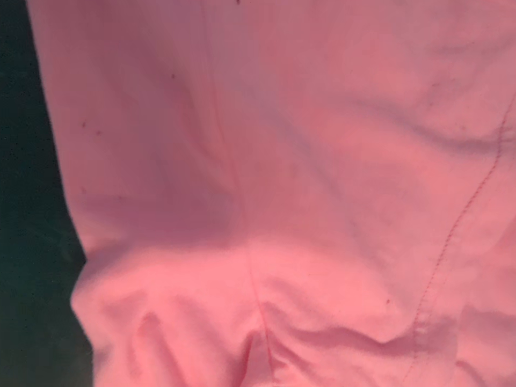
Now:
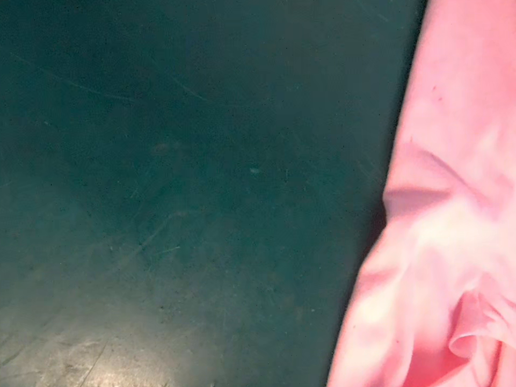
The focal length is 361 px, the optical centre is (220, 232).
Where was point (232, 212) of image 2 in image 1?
out of view
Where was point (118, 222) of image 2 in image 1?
out of view
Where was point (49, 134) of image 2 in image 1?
out of view
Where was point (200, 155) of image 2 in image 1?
out of view
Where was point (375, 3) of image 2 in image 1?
out of view
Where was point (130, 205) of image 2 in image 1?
out of view
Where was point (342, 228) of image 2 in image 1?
[50, 310]
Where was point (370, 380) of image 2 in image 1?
out of view
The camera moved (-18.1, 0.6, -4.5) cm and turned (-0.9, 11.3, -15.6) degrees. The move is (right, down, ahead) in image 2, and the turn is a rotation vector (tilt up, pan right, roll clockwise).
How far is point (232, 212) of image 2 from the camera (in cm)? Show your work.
Match in image 1: out of view, so can't triangulate
Depth by eye ≈ 17.6 cm
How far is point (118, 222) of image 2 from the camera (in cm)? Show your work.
Match in image 1: out of view, so can't triangulate
Depth by eye ≈ 16.4 cm
